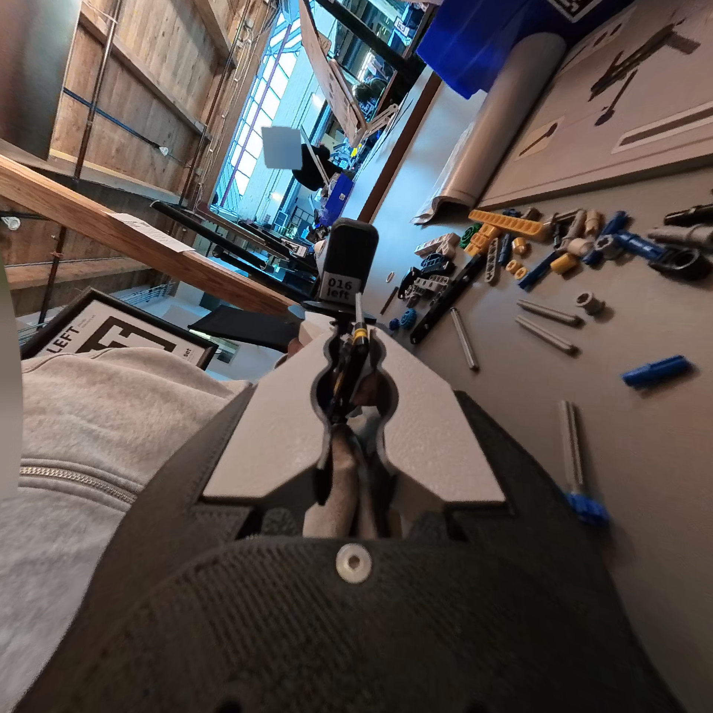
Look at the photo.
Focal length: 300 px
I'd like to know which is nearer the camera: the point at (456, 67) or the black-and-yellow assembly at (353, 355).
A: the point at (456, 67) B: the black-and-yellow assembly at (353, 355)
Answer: B
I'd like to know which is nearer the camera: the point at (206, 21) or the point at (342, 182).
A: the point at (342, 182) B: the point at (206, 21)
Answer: A
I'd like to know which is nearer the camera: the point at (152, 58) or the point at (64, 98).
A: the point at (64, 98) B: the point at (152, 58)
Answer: A
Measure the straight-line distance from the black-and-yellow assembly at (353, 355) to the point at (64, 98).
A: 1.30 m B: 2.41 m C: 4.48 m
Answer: C
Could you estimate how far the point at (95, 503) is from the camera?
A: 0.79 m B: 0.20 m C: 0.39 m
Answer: B
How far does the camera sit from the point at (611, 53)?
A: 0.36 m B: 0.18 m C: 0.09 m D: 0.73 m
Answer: B
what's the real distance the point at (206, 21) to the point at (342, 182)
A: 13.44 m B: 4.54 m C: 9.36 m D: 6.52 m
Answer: B
